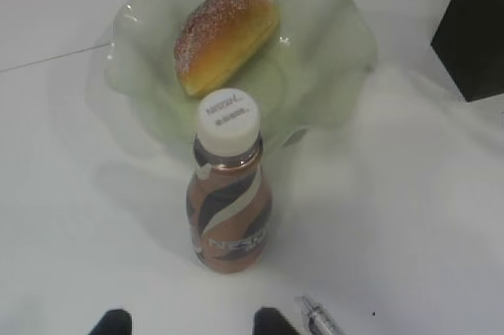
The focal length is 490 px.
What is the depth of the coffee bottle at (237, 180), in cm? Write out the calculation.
Actual size: about 4.4 cm
Edge pixels: (192, 180), (266, 180)
Size in pixels = 266 - 192 = 74 px
Distance from the camera = focal length * actual size / size in pixels = 490 * 4.4 / 74 = 29.1 cm
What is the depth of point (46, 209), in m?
0.417
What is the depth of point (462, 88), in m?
0.430
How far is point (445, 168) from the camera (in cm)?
40.2
